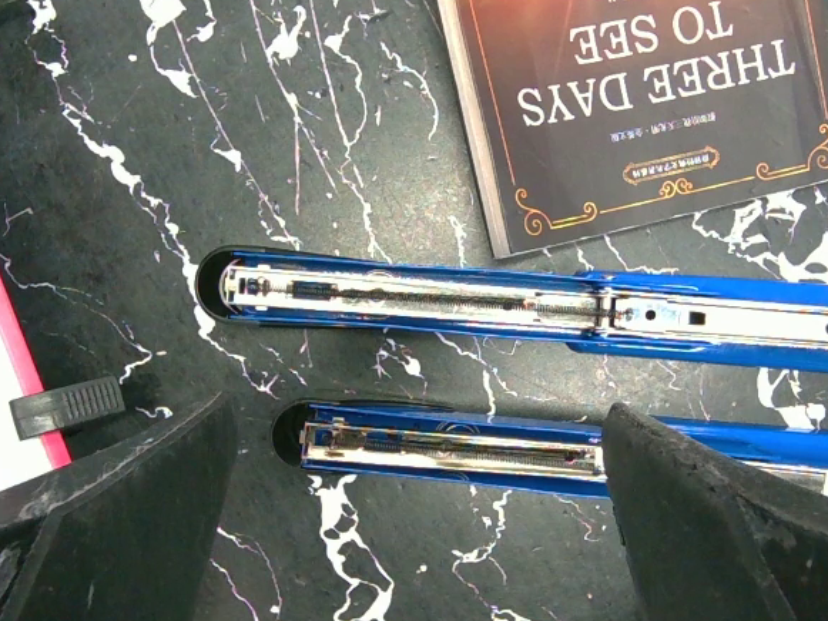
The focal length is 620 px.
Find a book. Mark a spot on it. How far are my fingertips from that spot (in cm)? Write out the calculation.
Where the fingertips would meet: pixel (415, 411), depth ~ 14.9 cm
Book: pixel (647, 96), depth ~ 22.9 cm
Ahead = object depth - fingertip depth = 22.9 - 14.9 = 8.0 cm
Right of the fingertips ~ 8.6 cm
Down from the fingertips ~ -10.8 cm
Distance = sqrt(ahead**2 + right**2 + down**2) = sqrt(8.0**2 + 8.6**2 + (-10.8)**2) = 16.0 cm
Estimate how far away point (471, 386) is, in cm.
24.4
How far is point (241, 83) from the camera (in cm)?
23.0
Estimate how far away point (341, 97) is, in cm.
23.2
